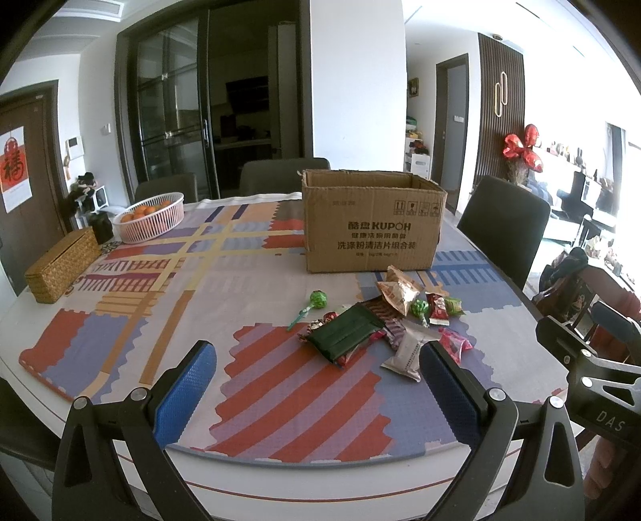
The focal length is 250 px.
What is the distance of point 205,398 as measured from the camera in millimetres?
228

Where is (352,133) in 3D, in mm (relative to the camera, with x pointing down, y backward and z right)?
(-866, -1353, 217)

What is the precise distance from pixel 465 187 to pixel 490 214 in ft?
6.65

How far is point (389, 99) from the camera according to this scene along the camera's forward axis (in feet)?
3.98

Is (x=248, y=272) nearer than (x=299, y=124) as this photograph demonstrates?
Yes

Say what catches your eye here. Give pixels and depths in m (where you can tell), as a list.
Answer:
- woven tissue box (62, 264)
- white packet (408, 353): 0.245 m
- beige bag (398, 290): 0.330 m
- dark green packet (344, 334): 0.277 m
- green lollipop (316, 301): 0.341 m
- open cardboard box (370, 224): 0.367 m

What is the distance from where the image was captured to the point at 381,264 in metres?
0.41

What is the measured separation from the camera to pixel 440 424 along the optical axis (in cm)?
19.4

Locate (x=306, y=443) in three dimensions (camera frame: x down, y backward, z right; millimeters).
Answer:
(161, -192, -11)

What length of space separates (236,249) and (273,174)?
0.53m

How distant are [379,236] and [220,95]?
11.645ft

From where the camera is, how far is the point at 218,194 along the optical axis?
1.68 meters

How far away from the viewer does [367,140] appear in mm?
1376

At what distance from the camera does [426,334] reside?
0.819ft

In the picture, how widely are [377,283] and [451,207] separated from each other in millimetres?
3167

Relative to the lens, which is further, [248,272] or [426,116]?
[426,116]

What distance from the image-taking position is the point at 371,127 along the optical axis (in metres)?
1.33

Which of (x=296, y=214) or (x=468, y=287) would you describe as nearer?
(x=468, y=287)
